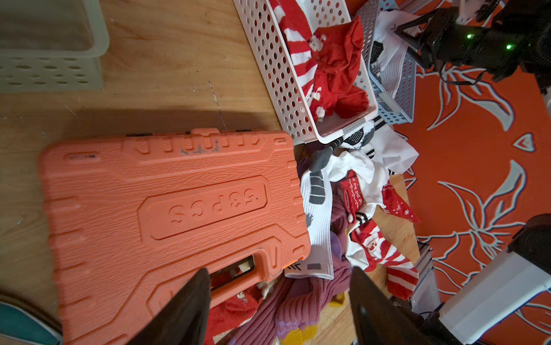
The off-center distance of the striped Santa sock at pixel 381,253 from the gripper centerline is 23.3 centimetres to the right.
Ignoring sideways offset, the striped Santa sock at pixel 381,253 is ahead of the fingertips along the tool axis by 24.5 centimetres.
In this image, the orange case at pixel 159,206 sits on the gripper's left.
From the end effector fingertips to the white sock at pixel 316,192 it is 24.9 centimetres.
The orange case has a depth from the camera of 19.2 centimetres.
